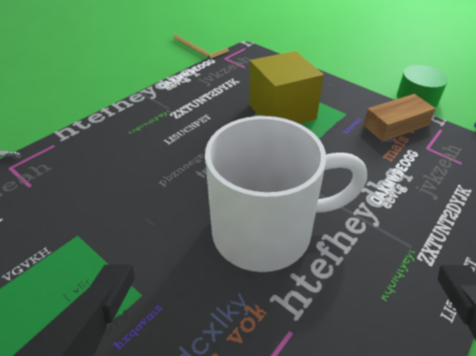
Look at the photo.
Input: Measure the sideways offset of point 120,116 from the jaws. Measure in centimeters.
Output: Estimate: 16.1 cm left.
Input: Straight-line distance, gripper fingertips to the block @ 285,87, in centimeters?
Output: Something like 24.0 cm.
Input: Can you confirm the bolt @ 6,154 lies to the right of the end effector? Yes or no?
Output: no
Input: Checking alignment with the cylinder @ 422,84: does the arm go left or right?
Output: Right, judging by the image.
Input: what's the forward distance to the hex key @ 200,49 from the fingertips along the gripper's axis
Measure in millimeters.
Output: Something like 395 mm.
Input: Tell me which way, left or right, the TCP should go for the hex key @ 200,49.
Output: My answer: left.
